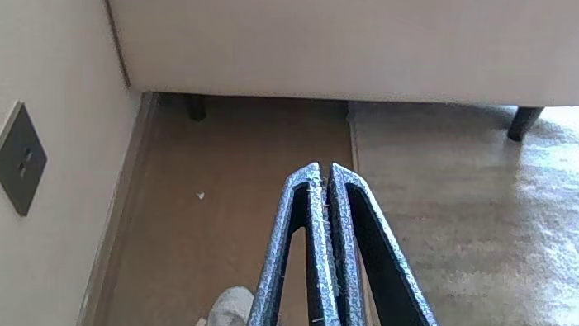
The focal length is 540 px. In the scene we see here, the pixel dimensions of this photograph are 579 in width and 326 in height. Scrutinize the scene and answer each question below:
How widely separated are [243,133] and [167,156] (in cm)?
15.6

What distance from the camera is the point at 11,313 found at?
51.9 centimetres

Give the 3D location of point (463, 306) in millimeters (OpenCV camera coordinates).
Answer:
(271, 225, 830)

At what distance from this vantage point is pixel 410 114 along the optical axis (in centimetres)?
112.7

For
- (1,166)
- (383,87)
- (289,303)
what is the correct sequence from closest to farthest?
(1,166)
(289,303)
(383,87)

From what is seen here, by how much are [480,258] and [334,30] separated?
1.441 ft

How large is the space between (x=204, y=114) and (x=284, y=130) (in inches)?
6.62

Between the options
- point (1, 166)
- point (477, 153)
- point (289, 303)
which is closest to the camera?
point (1, 166)

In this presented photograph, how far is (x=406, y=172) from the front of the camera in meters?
1.018

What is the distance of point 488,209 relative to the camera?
96.8cm

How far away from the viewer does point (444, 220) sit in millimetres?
945

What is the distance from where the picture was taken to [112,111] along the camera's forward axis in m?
0.851

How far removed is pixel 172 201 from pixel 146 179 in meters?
0.074

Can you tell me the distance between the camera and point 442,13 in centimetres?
82.4

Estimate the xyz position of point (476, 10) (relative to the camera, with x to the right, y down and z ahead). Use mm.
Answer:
(274, -222, 820)

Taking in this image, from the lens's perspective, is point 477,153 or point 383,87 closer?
point 383,87

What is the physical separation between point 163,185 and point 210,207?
0.101 metres

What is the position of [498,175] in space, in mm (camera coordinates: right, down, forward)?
(391, 25, 1024)

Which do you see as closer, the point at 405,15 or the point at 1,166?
the point at 1,166

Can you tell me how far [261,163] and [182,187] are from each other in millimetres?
157

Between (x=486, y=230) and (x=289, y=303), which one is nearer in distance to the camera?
(x=289, y=303)

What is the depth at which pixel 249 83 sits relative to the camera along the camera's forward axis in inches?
36.09

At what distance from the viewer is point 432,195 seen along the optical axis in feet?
3.224
